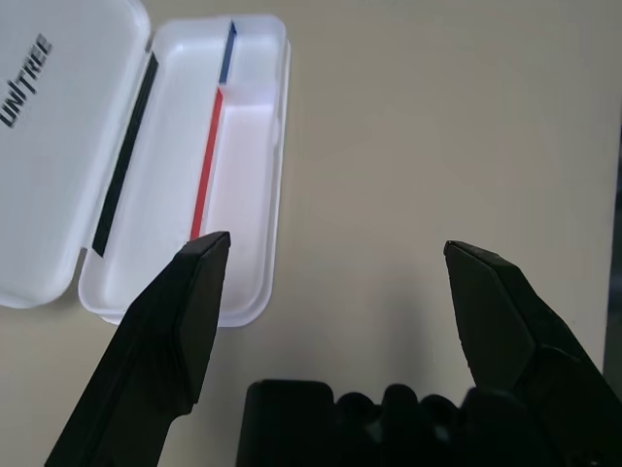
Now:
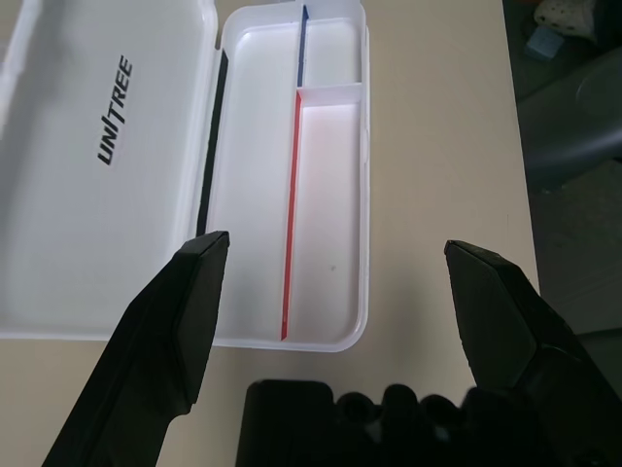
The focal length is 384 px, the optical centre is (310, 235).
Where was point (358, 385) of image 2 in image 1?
hidden
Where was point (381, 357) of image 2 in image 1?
hidden
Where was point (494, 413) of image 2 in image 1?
on the gripper
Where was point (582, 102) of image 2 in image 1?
out of view
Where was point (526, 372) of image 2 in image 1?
on the gripper
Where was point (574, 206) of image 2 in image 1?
hidden
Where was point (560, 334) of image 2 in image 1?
on the gripper
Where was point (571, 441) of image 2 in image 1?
on the gripper
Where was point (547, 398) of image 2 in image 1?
on the gripper
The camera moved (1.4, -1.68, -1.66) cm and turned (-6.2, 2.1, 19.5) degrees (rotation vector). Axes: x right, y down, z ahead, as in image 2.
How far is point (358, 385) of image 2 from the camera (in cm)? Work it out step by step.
Match in image 1: hidden, so can't triangulate
Depth ≈ 16.8 cm
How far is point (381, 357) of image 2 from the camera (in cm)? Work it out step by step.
Match in image 1: hidden, so can't triangulate
Depth ≈ 17.0 cm
